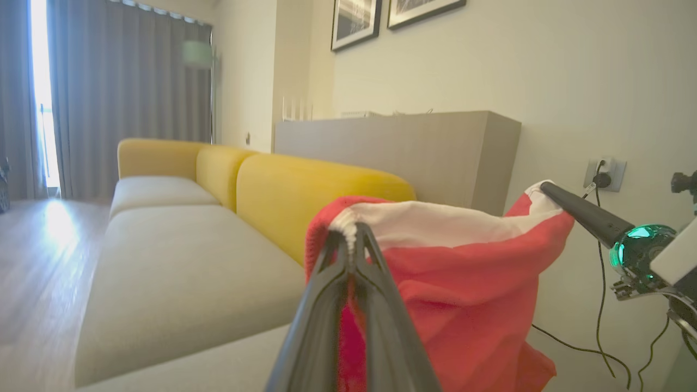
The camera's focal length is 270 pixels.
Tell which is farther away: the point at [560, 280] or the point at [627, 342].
The point at [560, 280].
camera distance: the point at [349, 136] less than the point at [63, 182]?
Yes.
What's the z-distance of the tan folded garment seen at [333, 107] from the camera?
Can't see any tan folded garment.
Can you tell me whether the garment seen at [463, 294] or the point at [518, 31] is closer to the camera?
The garment seen at [463, 294].
